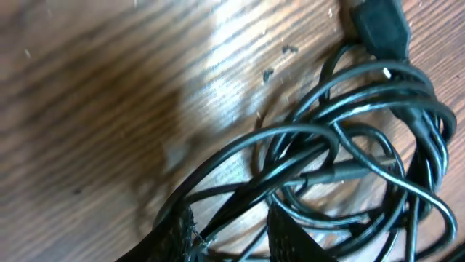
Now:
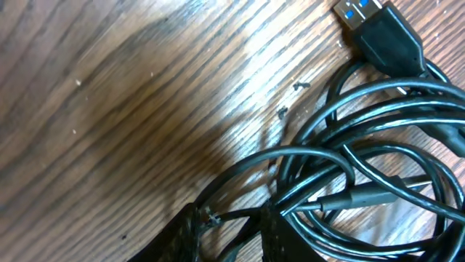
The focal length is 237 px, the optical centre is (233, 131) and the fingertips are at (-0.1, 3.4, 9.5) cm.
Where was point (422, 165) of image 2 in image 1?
[385, 147]
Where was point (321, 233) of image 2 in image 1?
[291, 207]
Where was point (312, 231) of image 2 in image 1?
[286, 207]
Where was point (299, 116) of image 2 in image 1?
[283, 82]
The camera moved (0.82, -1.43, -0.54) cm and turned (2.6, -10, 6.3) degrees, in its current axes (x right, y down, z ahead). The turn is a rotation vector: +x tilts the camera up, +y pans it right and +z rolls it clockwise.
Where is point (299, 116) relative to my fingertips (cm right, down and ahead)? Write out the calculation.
Same point in image 1: (283, 82)
Lens distortion: small
With the camera's turn undone = (283, 82) rotated by (-2.6, 10, -6.3) degrees = (322, 83)
Shift in y = 83 - 116 = -33 px
Pixels from centre = 83 - 131 = -48 px
Depth = (focal length * move down - pixels from centre * move ahead) / shift = (237 * (-1.43) - (-48) * (-0.54)) / (-33) = (-338.91 - 25.92) / (-33) = -364.83 / (-33) = 11.1 cm
Right of the camera = (x - centre x) * depth / focal length = (299 - 233) * 11.1 / 237 = 3.1 cm
Down from the camera = (y - centre y) * depth / focal length = (116 - 131) * 11.1 / 237 = -0.7 cm
From the fingertips = (right, down, depth) - fingertips = (3.1, -0.7, 11.1) - (-0.1, 3.4, 9.5) = (3.2, -4.1, 1.6) cm
If I closed now, would that point be between the fingertips? no
